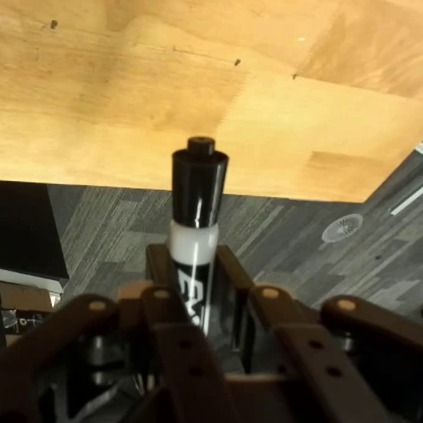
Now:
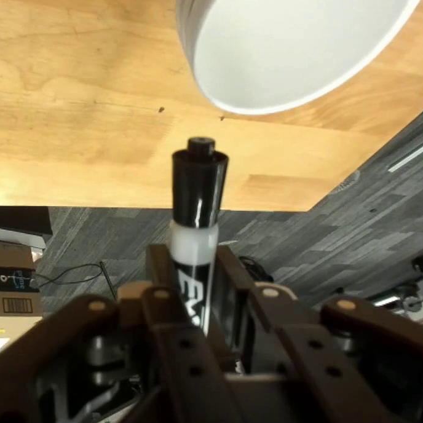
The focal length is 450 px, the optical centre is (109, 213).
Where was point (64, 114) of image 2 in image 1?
[141, 63]
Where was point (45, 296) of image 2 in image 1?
hidden
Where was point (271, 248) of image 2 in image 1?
hidden
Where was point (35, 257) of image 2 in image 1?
[54, 301]
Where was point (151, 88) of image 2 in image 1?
[230, 34]
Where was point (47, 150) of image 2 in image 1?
[118, 111]
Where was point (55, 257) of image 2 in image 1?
hidden
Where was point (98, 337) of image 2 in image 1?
on the gripper
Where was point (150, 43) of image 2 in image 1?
out of view
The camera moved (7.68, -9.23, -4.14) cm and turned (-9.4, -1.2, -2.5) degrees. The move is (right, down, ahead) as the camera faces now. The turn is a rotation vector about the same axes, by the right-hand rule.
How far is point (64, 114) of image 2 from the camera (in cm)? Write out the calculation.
Match in image 1: (141, 63)
Lens distortion: small
Without the rotation = (141, 63) rotated by (9.4, 1.2, 2.5) degrees = (162, -23)
Disparity in y = -23 - 114 = -137 px
Pixels from centre = -23 - 213 = -236 px
Depth = (focal length * move down - pixels from centre * move ahead) / disparity = (450 * (-9.23) - (-236) * (-4.14)) / (-137) = (-4153.5 - 977.04) / (-137) = -5130.54 / (-137) = 37.4 cm
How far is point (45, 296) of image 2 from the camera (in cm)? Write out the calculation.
Match in image 1: hidden, so can't triangulate
Estimated depth ~ 282.2 cm
